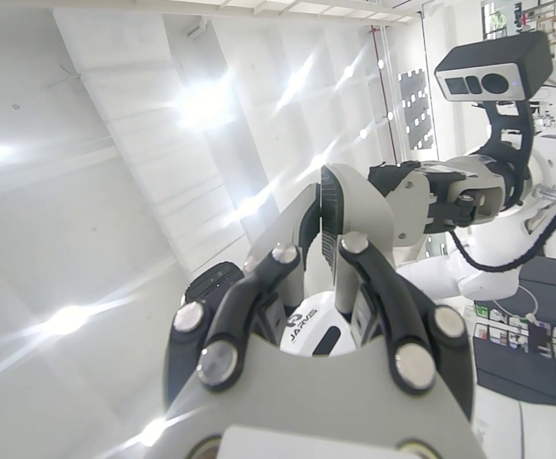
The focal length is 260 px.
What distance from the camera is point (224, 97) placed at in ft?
10.53

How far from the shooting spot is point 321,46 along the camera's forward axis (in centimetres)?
423.2

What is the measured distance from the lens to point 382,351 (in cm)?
7.0

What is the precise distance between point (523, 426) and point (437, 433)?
0.43m

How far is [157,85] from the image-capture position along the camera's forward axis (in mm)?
2641

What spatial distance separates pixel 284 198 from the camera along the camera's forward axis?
13.381 feet

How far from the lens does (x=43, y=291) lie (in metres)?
2.64

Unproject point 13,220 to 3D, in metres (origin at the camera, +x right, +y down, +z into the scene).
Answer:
(-2.077, -0.123, 2.465)

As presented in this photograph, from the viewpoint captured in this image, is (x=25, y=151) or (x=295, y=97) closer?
(x=25, y=151)

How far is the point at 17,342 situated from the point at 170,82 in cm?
253.5

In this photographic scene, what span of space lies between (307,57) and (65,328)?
465.8 centimetres

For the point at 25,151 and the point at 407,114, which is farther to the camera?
the point at 407,114

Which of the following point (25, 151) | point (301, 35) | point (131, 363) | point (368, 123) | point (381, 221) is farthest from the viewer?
point (368, 123)

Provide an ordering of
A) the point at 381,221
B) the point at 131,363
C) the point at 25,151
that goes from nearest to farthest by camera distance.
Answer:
1. the point at 381,221
2. the point at 25,151
3. the point at 131,363

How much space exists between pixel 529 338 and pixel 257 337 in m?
3.32

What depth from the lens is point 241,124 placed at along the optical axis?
3.40m

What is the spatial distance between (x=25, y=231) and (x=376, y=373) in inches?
125.64

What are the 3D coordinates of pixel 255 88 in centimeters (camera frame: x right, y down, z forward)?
(-32.2, -200.9, 344.6)

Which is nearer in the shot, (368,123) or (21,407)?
(21,407)

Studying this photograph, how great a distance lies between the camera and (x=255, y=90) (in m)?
3.46

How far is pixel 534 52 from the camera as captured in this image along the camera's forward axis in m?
0.12

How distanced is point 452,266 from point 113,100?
296.8cm

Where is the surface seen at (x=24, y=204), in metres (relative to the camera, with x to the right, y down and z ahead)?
(-2.029, -0.255, 2.478)
